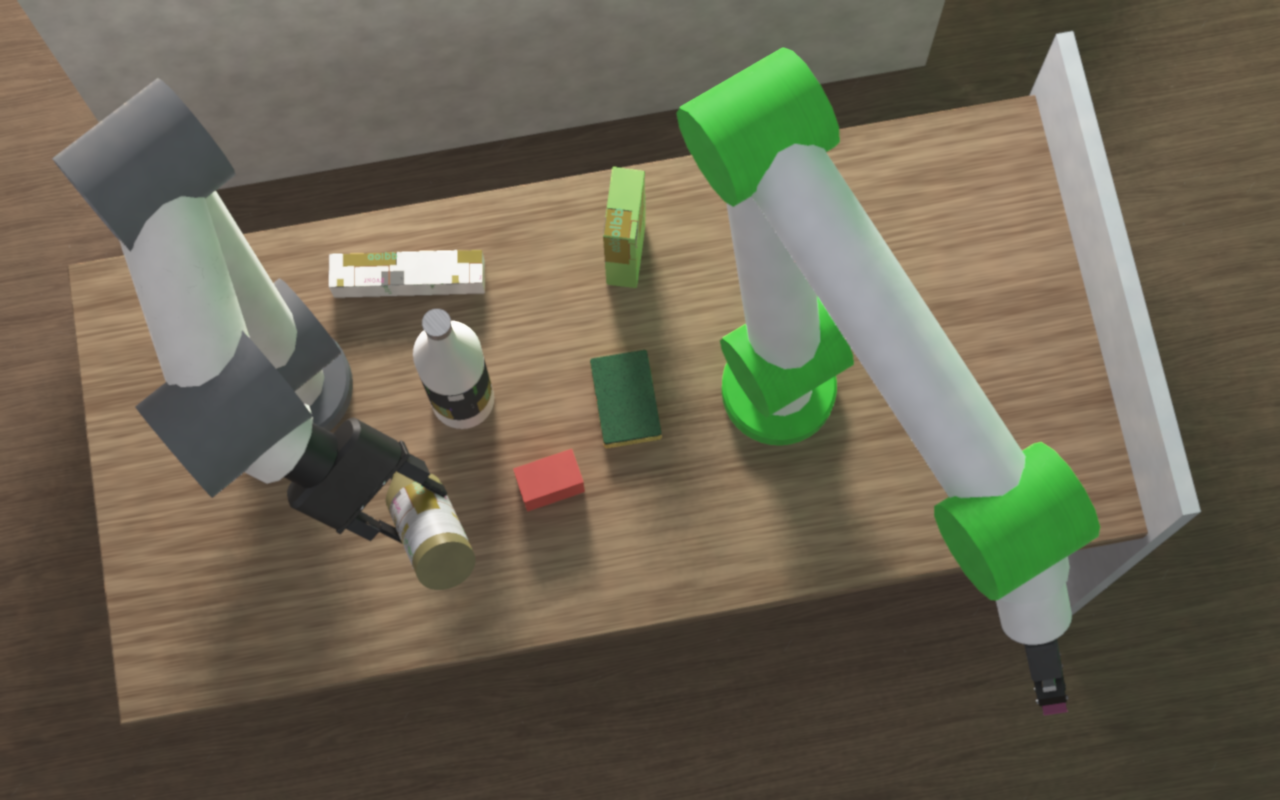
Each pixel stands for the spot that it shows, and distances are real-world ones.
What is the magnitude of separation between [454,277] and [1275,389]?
1369 mm

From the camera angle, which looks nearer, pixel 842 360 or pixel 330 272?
pixel 842 360

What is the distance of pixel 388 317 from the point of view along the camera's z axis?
8.002 ft

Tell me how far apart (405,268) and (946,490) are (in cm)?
83.2

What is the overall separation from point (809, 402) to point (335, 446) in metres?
0.67

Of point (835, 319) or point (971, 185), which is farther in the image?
point (971, 185)

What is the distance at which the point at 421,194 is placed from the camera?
3163 millimetres

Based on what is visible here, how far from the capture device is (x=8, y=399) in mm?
3079

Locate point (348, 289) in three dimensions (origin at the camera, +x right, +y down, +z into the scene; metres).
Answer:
(-0.350, -0.133, 2.417)

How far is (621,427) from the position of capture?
2.37m

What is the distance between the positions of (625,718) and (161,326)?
1316mm

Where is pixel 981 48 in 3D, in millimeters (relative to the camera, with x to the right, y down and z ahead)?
(547, -563, 3222)

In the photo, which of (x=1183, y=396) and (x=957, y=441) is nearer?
(x=957, y=441)

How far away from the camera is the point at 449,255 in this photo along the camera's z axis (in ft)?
7.93

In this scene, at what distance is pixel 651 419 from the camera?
2376 mm

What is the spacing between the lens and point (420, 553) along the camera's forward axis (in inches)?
76.44

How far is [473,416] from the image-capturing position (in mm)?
2362
